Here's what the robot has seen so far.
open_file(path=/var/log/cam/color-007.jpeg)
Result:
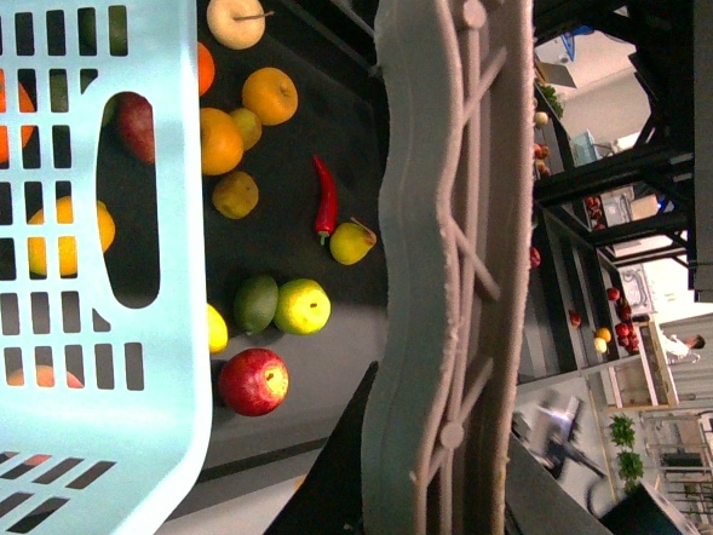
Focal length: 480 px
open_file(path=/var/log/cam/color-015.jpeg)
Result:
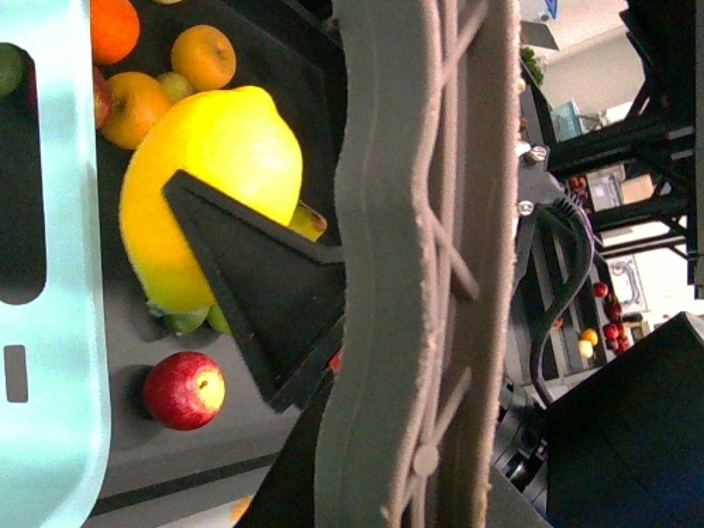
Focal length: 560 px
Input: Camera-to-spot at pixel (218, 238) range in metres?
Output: ~0.169 meters
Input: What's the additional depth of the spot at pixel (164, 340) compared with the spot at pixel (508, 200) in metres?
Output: ~0.519 meters
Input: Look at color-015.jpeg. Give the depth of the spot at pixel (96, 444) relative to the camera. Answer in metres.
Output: ~0.215 meters
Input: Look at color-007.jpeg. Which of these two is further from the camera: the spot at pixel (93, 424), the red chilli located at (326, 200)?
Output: the red chilli located at (326, 200)
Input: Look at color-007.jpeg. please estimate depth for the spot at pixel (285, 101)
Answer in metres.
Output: ~0.718 meters
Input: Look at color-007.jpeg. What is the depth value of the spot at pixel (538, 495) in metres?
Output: ~0.070 meters
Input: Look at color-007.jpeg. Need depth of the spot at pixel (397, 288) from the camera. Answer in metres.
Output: ~0.071 meters
